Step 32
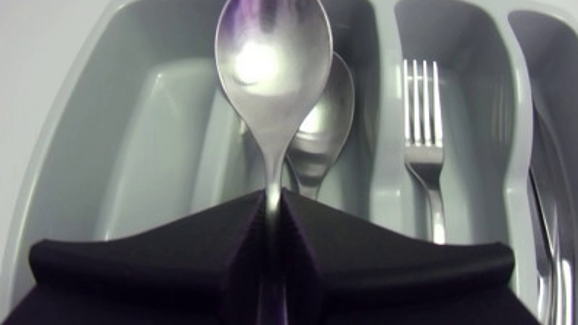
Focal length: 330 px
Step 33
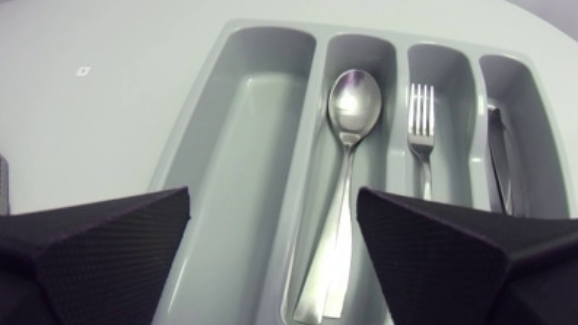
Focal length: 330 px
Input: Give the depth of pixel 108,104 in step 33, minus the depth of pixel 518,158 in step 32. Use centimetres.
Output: 18.0 cm
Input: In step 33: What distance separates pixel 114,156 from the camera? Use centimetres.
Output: around 27.0 cm
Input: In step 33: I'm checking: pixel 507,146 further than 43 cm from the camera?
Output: no
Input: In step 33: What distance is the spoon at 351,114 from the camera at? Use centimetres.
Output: around 25.9 cm
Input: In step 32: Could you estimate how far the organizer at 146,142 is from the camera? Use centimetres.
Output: around 17.9 cm
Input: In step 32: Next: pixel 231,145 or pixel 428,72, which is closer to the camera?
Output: pixel 231,145
